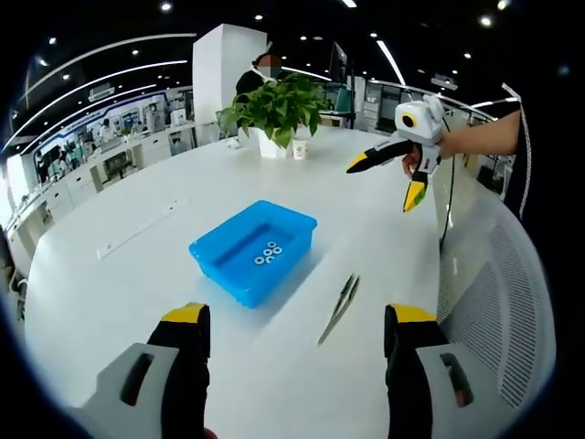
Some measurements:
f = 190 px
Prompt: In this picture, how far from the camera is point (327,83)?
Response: About 476.2 centimetres

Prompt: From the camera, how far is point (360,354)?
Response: About 17.5 centimetres

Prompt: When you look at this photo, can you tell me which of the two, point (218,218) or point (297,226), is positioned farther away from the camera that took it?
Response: Point (218,218)

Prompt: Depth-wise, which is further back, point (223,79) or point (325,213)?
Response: Point (223,79)

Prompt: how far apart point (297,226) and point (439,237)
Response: About 33.1 centimetres

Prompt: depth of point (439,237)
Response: About 35.6 centimetres

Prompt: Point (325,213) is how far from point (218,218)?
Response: About 23.5 centimetres

